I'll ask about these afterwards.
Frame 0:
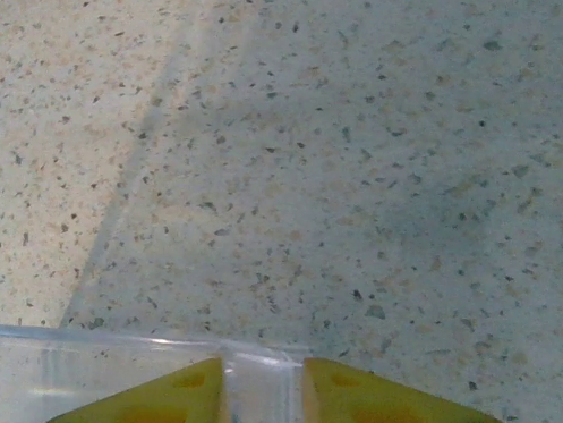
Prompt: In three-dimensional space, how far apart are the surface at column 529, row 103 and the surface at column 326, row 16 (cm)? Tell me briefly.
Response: ~6.3 cm

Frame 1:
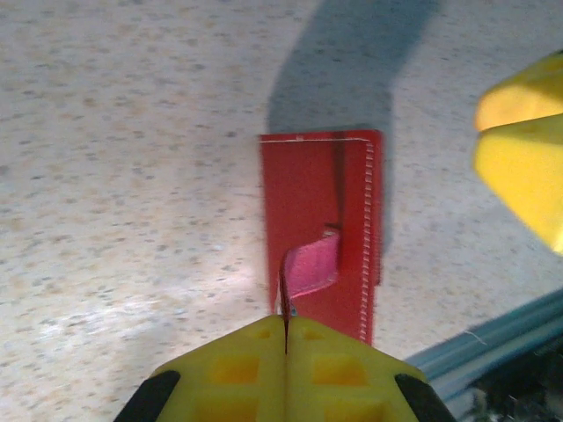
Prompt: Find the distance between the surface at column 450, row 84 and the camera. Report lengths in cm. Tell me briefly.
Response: About 23.7 cm.

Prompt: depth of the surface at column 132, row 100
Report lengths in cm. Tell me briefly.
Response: 16.3 cm.

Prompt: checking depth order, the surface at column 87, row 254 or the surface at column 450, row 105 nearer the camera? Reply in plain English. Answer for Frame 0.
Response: The surface at column 450, row 105, by the look of it.

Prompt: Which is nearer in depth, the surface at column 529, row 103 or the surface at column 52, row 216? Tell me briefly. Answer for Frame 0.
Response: I'd say the surface at column 529, row 103.

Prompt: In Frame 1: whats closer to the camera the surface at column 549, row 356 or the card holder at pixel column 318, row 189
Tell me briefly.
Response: Going with the card holder at pixel column 318, row 189.

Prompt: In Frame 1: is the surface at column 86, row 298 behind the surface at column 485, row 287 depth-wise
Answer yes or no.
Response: No.

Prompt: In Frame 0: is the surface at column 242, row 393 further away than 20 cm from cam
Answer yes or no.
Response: No.

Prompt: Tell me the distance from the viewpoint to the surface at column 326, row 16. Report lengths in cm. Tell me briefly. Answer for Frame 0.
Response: Roughly 13.7 cm.

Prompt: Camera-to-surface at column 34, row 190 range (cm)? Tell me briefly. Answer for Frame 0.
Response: 17.0 cm or so.

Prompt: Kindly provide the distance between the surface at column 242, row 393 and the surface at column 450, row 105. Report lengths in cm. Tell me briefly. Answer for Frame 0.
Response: About 10.8 cm, straight-line.

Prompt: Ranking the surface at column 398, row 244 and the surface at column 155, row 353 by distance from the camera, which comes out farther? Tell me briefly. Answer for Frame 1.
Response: I'd go with the surface at column 398, row 244.

